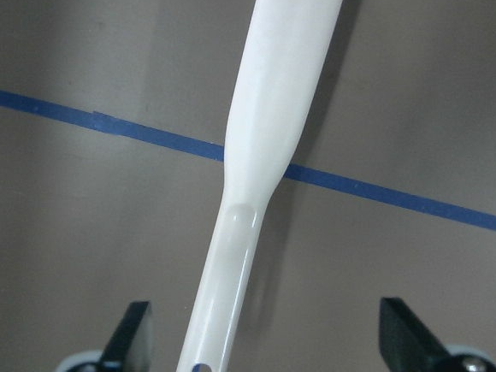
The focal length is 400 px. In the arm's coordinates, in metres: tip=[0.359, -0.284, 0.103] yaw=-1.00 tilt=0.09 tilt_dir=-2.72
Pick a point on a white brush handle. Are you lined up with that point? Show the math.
White brush handle: pixel (279, 115)
Going straight down, the gripper lands at: (255, 227)
Offset right in the image ≈ 0.010 m
Offset up in the image ≈ 0.076 m
Image right, in the arm's axes = (cos(yaw), sin(yaw)) = (cos(-1.00), sin(-1.00)) = (0.540, -0.841)
Image up, in the arm's axes = (-sin(yaw), cos(yaw)) = (0.841, 0.540)
Move = offset right × image right + offset up × image up = 0.010 × (0.540, -0.841) + 0.076 × (0.841, 0.540) = (0.069, 0.033) m
Goal = tip + move = (0.359, -0.284) + (0.069, 0.033) = (0.428, -0.251) m
Distance to move = √(0.069² + 0.033²) = 0.076 m
Lined up (within 0.02 m)? 0.076 ≥ 0.02, so no
